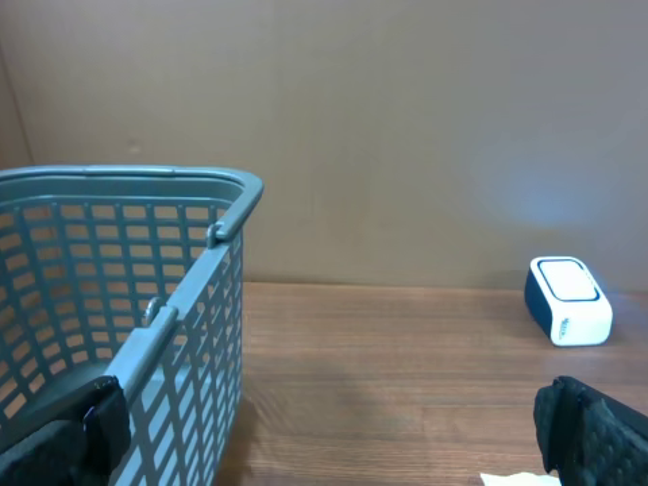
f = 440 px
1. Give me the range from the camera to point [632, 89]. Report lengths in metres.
0.605 m
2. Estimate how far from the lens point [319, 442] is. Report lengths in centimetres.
48.4 cm
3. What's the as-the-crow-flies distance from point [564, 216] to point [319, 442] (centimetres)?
52.1 cm
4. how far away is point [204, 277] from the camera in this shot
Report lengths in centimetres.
26.8 cm
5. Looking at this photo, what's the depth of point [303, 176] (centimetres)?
71.3 cm
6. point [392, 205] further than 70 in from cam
No
